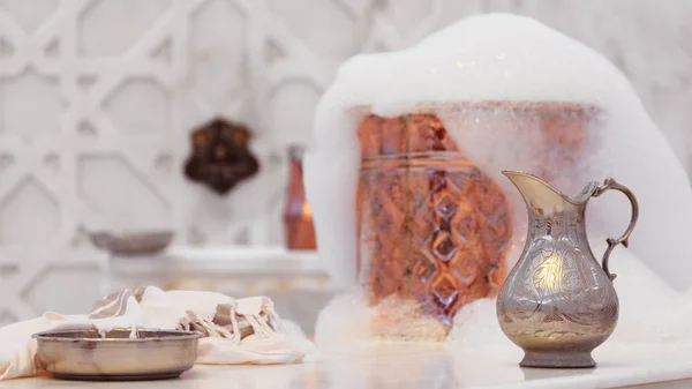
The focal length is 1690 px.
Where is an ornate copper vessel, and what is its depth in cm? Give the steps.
Location: (444, 208)
Edge pixels: (375, 330), (525, 102)
Size in the image = sqrt((525 - 375)**2 + (330 - 102)**2) = 273 px
True size ~ 38.2 cm
Depth = focal length * true size / size in the image = 1690 * 38.2 / 273 = 236.5 cm
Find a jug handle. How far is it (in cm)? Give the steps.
Location: (630, 227)
Edge pixels: (612, 279), (619, 184)
Size in the image = sqrt((619 - 612)**2 + (279 - 184)**2) = 95 px
True size ~ 11.5 cm
Depth = focal length * true size / size in the image = 1690 * 11.5 / 95 = 204.6 cm
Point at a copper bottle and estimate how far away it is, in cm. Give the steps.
Location: (298, 207)
Edge pixels: (293, 146), (301, 248)
Size in the image = sqrt((301 - 293)**2 + (248 - 146)**2) = 102 px
True size ~ 27.1 cm
Depth = focal length * true size / size in the image = 1690 * 27.1 / 102 = 449.0 cm
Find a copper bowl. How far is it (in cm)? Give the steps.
Location: (117, 354)
Edge pixels: (36, 354), (196, 353)
Size in the image = sqrt((196 - 36)**2 + (354 - 353)**2) = 160 px
True size ~ 17.0 cm
Depth = focal length * true size / size in the image = 1690 * 17.0 / 160 = 179.6 cm
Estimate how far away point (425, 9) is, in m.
5.597
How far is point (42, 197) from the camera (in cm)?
512.0
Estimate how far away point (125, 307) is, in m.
1.990
